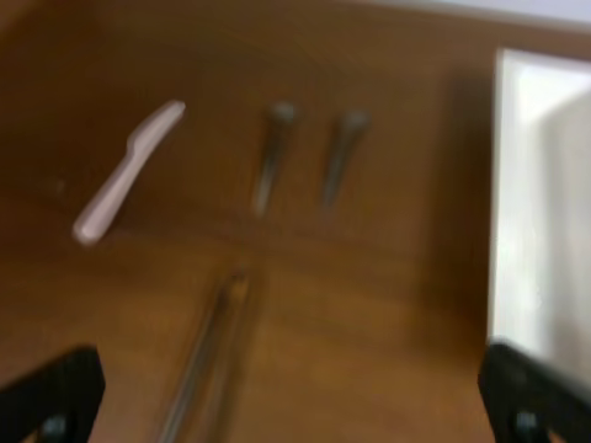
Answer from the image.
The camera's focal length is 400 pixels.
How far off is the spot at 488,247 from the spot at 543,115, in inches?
Approximately 6.8 in
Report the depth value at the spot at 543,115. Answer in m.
Approximately 0.405 m
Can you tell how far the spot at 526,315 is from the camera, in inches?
Approximately 11.9 in
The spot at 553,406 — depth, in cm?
Approximately 6.9 cm
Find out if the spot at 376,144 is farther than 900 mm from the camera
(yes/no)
No
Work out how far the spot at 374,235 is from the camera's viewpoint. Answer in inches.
Approximately 13.5 in
